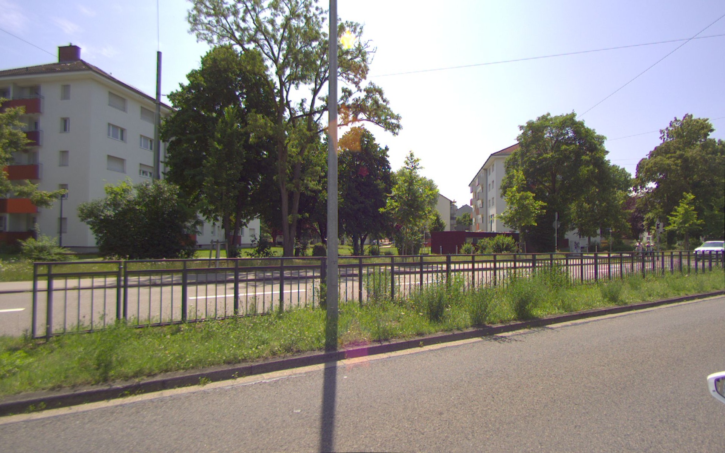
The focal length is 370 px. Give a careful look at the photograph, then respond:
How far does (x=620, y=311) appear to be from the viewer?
23.1 ft

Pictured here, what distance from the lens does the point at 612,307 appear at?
7.36 m

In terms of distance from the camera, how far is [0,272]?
1191 cm

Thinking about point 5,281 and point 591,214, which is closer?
point 5,281

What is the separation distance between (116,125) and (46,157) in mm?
5825

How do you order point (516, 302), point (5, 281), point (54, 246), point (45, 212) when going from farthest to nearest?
point (45, 212), point (54, 246), point (5, 281), point (516, 302)

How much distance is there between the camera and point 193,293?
354 inches

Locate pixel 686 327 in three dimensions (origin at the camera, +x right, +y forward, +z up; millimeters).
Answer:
(5093, 5897, -1497)

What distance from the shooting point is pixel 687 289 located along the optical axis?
9357 mm

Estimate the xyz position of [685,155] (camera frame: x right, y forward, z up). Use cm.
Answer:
(3795, 4406, 836)

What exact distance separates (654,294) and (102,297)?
12518mm

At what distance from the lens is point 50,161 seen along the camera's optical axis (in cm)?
3066

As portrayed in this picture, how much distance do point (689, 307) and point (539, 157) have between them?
97.9 ft

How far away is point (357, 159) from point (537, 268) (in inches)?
882

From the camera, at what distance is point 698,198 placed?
4929 cm

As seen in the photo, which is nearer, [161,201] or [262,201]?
[161,201]

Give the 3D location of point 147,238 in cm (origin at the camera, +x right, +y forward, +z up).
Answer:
(-1027, 1753, -41)

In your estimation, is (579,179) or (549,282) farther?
(579,179)

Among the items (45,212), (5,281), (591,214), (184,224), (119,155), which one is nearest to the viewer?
(5,281)

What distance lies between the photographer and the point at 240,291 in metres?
9.39

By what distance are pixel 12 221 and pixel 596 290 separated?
137 ft

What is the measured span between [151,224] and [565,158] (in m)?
33.3

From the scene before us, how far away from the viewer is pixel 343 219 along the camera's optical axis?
26.0 m
